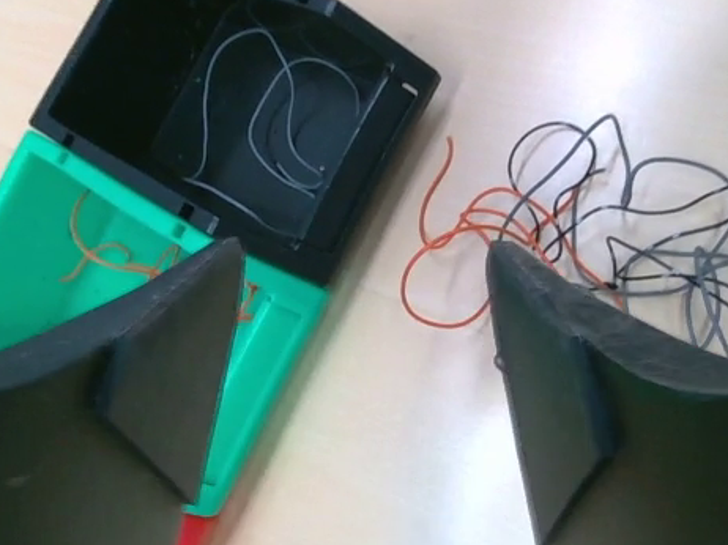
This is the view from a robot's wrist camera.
How should I move, left or right, to get my gripper in line with the black plastic bin at 230,92?
a: left b: right
a

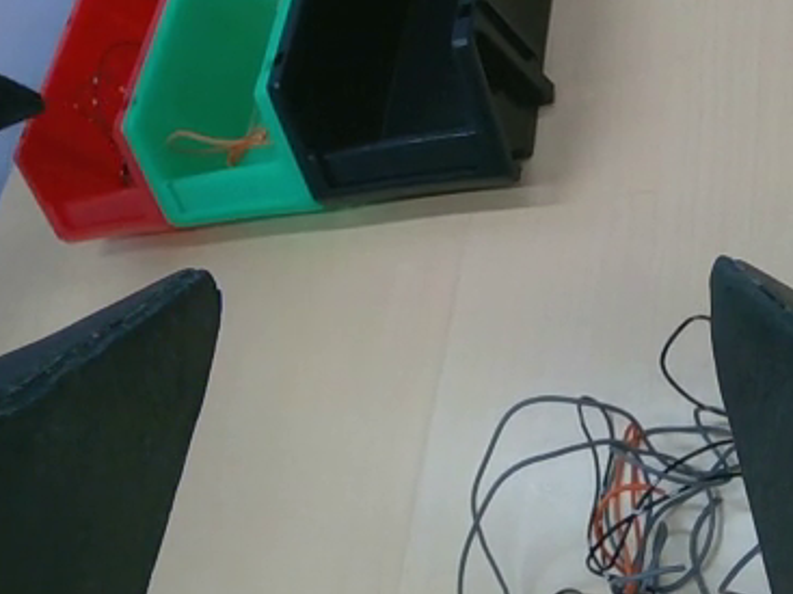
How should I move, left or right, to get my gripper in line with the black plastic bin at 411,85?
a: left b: right
a

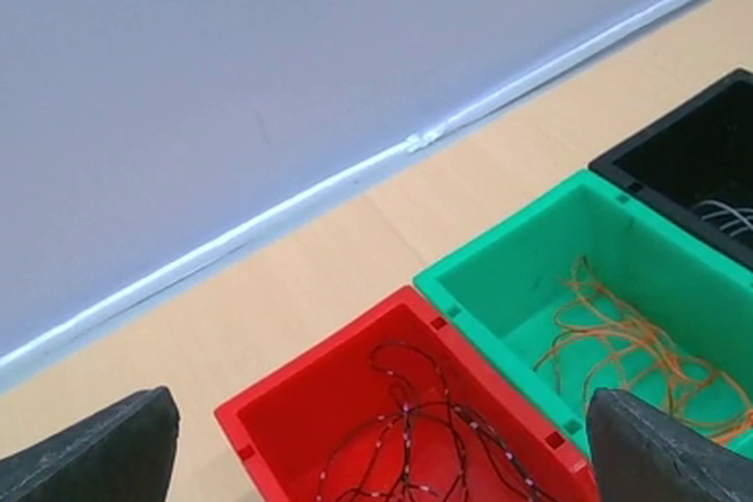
How should I move, left or right, to get my gripper in line with the black plastic bin at 740,144?
a: right b: left
a

